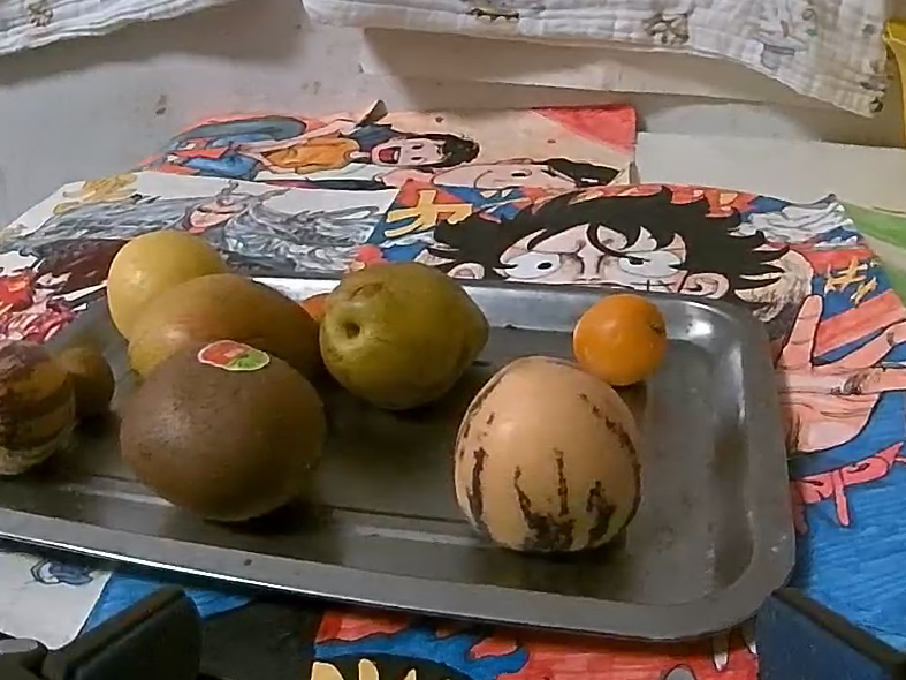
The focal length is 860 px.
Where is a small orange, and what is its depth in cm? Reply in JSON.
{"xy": [618, 340], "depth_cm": 30.9}
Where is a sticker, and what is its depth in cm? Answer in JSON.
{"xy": [228, 356], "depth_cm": 25.0}
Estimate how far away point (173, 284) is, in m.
0.334
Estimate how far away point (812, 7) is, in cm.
51.3
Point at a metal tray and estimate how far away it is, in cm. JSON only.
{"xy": [382, 533], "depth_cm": 25.9}
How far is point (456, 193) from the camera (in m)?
0.511
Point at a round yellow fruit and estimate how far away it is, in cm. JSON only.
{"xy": [165, 257], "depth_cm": 34.0}
